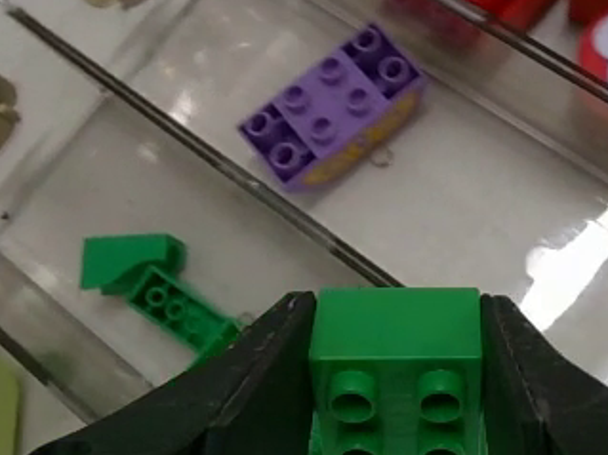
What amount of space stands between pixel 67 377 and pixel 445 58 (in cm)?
16.5

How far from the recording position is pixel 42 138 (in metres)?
0.307

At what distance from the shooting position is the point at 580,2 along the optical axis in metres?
0.251

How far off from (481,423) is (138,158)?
0.674ft

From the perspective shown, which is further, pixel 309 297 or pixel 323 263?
pixel 323 263

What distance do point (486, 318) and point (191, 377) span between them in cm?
5.1

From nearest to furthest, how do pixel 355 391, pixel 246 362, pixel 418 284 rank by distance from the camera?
1. pixel 246 362
2. pixel 355 391
3. pixel 418 284

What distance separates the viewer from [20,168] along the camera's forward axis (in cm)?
30.8

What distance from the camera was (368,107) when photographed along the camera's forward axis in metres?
0.257

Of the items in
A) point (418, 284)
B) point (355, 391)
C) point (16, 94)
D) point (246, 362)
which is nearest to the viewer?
point (246, 362)

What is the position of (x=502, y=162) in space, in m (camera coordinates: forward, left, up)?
(0.262, -0.071, 0.023)

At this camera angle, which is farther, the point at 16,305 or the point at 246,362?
the point at 16,305

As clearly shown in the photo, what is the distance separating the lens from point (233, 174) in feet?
0.737

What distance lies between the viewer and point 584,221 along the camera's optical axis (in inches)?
9.77

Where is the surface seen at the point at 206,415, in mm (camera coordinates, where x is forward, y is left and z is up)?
(89, 11, -22)

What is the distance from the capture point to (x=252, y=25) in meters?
0.307

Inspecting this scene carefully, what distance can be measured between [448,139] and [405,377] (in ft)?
0.507

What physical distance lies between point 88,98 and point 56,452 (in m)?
0.251

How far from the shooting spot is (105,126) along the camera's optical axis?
1.033 ft

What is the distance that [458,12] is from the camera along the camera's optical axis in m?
0.217

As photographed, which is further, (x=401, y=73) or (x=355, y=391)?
(x=401, y=73)

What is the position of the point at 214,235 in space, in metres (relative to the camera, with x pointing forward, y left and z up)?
(0.288, 0.033, -0.003)

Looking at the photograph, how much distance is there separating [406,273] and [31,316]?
14.2 centimetres
